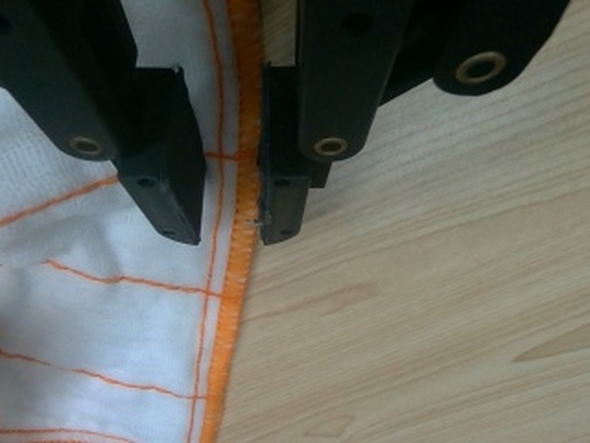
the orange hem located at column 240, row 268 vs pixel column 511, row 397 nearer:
orange hem located at column 240, row 268
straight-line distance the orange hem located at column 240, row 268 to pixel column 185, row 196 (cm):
4.4
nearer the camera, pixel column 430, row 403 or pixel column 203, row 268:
pixel column 203, row 268
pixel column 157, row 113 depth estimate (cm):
7.5
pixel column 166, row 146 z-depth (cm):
7.3
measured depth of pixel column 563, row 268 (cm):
13.4
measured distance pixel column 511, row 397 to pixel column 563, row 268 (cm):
5.9
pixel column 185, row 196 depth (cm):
8.3
